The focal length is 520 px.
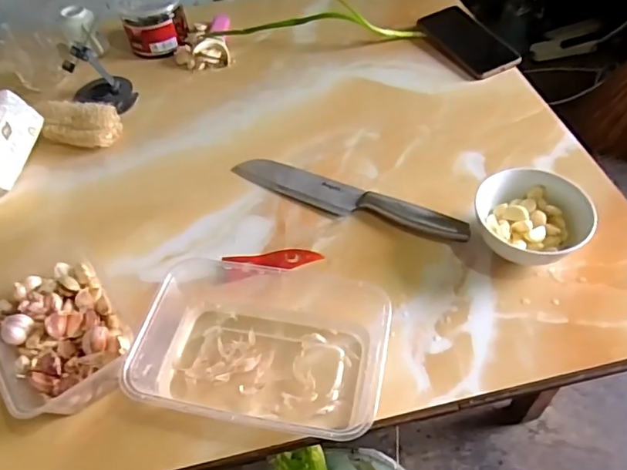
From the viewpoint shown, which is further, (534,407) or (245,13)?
(245,13)

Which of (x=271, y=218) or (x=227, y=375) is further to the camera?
(x=271, y=218)

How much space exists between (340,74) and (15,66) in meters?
0.470

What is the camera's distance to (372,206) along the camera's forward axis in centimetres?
58.1

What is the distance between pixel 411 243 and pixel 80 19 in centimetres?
62.1

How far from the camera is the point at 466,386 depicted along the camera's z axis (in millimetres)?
455

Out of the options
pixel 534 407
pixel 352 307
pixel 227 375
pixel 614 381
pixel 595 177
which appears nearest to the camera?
pixel 227 375

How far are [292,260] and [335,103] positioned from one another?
262mm

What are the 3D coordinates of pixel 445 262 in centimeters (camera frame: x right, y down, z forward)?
(13.6, 2.8, 53.5)

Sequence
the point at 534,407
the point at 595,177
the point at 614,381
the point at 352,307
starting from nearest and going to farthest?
1. the point at 352,307
2. the point at 595,177
3. the point at 534,407
4. the point at 614,381

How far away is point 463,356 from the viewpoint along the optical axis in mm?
473

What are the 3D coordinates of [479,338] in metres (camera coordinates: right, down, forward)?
(0.154, 0.097, 0.483)

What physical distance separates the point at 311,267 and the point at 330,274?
22 mm

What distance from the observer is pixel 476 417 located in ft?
2.600

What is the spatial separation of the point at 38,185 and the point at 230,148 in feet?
0.803

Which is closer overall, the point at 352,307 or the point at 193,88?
the point at 352,307

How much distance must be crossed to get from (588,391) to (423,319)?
19.86 inches

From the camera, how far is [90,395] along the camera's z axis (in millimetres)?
460

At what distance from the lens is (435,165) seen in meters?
0.625

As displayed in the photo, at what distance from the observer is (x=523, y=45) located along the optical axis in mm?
1325

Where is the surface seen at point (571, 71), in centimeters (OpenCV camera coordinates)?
(64.9, -41.3, 130.6)

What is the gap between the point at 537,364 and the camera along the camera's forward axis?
0.467 metres

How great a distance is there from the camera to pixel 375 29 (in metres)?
0.774
